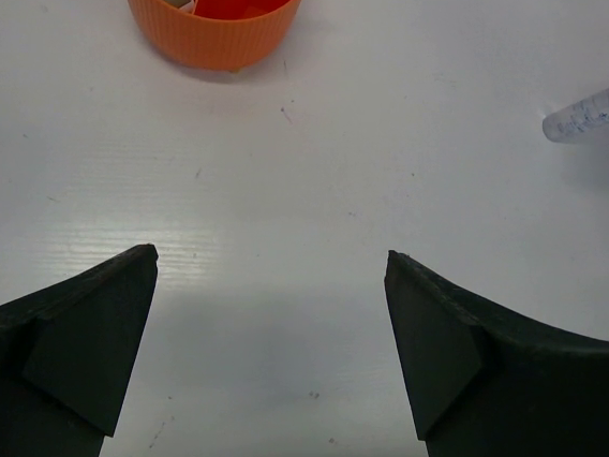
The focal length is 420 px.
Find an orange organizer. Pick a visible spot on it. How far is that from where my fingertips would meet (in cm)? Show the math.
Where the fingertips would meet: at (267, 258), depth ≈ 14.9 cm
Orange organizer: at (214, 41), depth ≈ 31.4 cm
Forward = object depth - fingertip depth = 31.4 - 14.9 = 16.5 cm
Right of the fingertips ≈ -4.7 cm
Down from the fingertips ≈ -14.4 cm
Straight-line distance = √(forward² + right² + down²) = √(16.5² + (-4.7)² + (-14.4)²) = 22.4 cm
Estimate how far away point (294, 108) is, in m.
0.396
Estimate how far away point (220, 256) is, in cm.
35.6
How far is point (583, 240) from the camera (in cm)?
44.6
